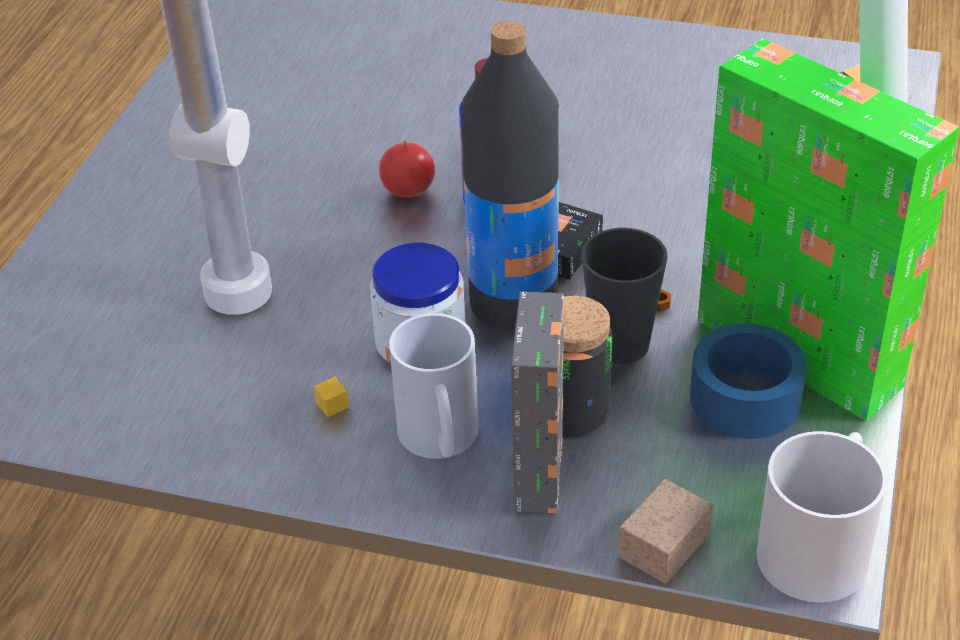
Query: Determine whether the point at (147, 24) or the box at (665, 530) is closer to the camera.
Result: box at (665, 530)
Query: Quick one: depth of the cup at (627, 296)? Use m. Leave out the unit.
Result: 1.41
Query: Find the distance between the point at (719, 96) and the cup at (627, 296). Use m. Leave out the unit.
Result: 0.20
